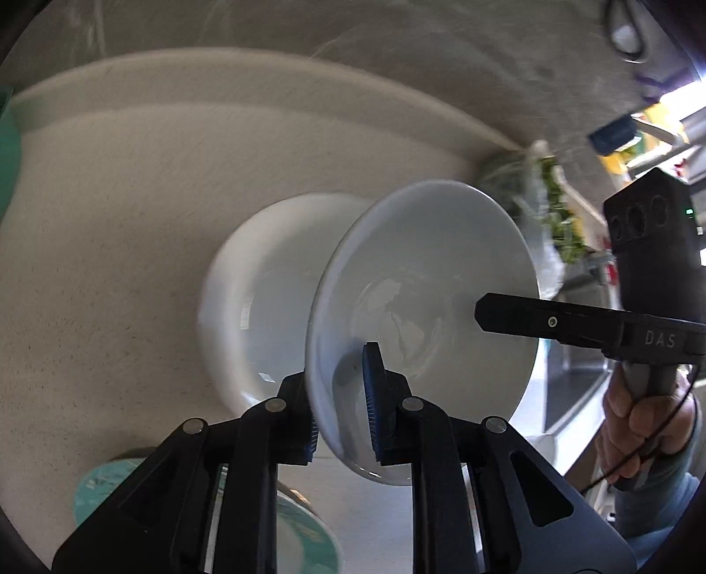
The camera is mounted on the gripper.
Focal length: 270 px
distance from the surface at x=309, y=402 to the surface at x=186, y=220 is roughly 20 centimeters
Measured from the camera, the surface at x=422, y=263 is 14 centimeters away.
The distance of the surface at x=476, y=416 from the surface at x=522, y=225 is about 29 centimeters.
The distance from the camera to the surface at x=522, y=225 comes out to 31 centimeters.
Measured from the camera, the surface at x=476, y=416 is 13 centimeters away.
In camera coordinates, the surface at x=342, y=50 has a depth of 21 centimeters.
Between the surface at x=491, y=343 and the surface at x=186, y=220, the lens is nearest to the surface at x=491, y=343.
